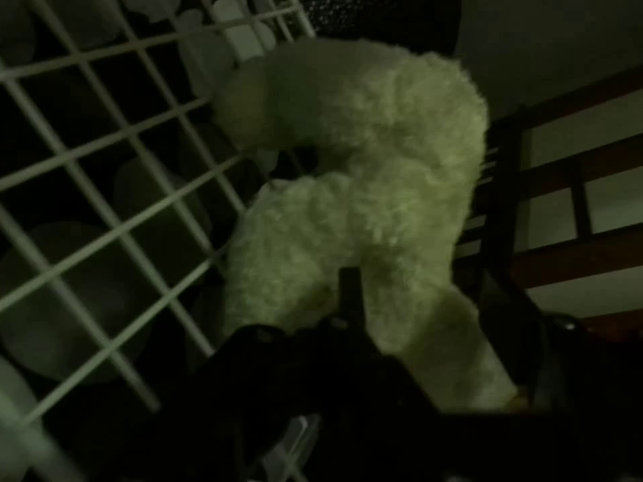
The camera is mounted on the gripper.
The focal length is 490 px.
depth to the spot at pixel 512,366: 143 millimeters
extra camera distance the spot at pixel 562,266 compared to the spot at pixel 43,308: 451 millimeters
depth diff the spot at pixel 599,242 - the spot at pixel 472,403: 494 millimeters
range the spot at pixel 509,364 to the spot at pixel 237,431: 86 millimeters
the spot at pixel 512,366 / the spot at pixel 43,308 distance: 237 millimeters
